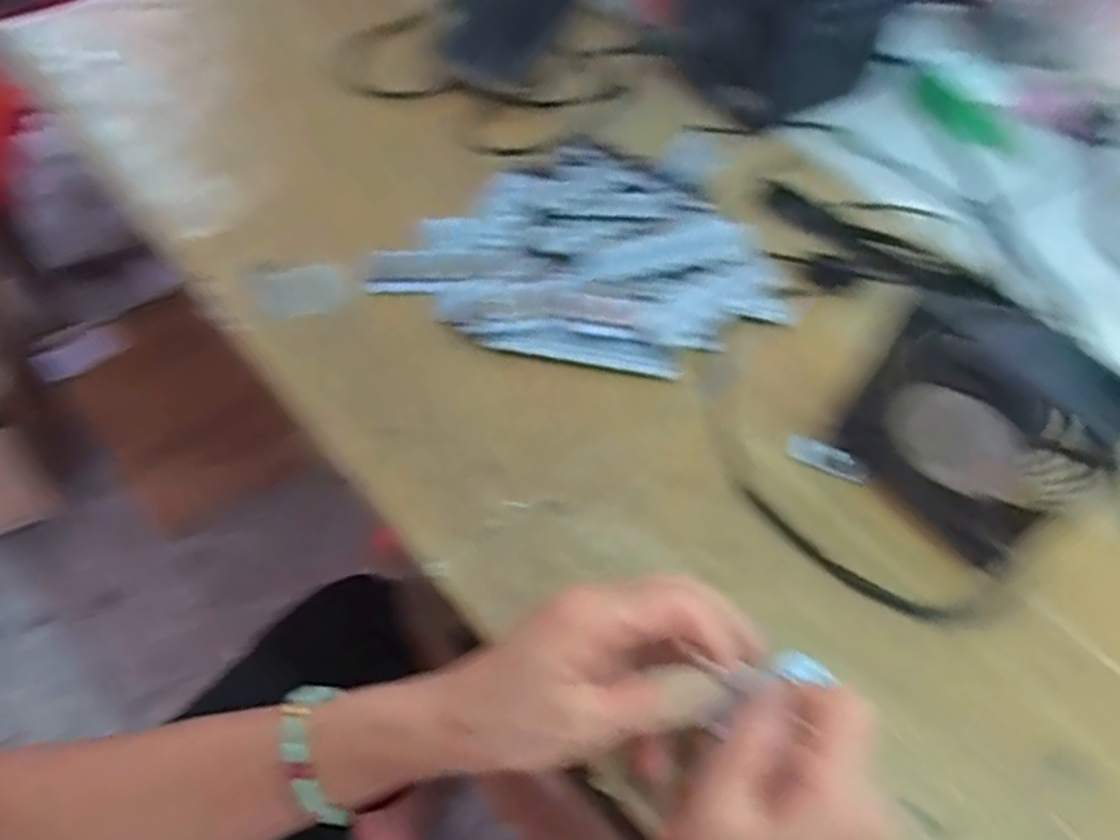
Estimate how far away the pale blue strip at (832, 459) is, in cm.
45.4
